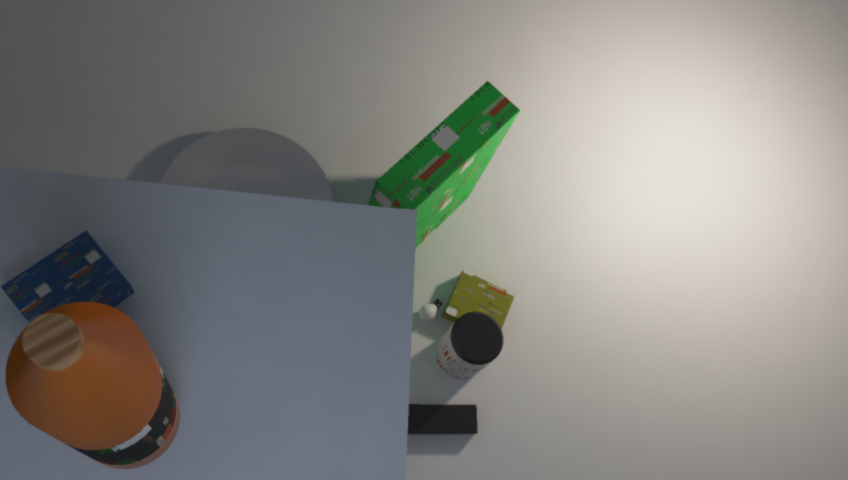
Camera distance of the point at (389, 397)? 804 millimeters
I need to know which is nearer the camera, the point at (622, 303) or the can located at (469, 345). the can located at (469, 345)
Guess how far the box located at (447, 161) is from the lens. 1010 millimeters
From this vantage point, how far off is the point at (657, 87)? 1462 millimeters
